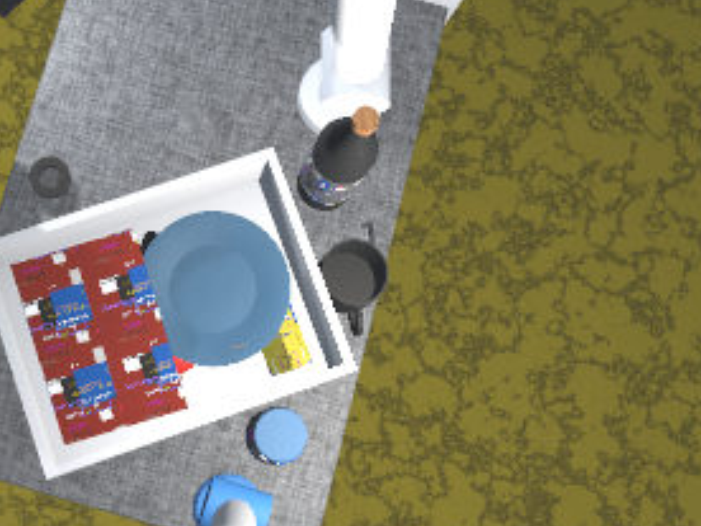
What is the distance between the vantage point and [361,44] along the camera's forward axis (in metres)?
1.273

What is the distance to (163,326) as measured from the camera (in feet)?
4.566

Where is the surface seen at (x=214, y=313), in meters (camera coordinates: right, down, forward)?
(-0.173, 0.065, 1.415)

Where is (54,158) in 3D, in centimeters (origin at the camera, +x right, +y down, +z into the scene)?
(-39.9, -14.1, 146.9)

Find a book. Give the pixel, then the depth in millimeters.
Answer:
[100, 336], 1360 millimeters

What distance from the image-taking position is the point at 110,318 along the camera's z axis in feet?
4.464

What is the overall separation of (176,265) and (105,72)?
317 mm

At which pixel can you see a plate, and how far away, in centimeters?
(217, 288), 141.7 centimeters

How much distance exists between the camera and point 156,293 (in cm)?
139.4

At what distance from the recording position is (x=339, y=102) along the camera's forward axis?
1.432m

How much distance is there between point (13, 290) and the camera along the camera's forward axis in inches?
56.84

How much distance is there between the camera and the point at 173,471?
1.445 meters

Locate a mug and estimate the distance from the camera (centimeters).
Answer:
(354, 278), 153.0 centimeters

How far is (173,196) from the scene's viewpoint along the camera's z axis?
1.431 m

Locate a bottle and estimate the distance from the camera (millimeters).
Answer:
(339, 161), 1342 millimeters
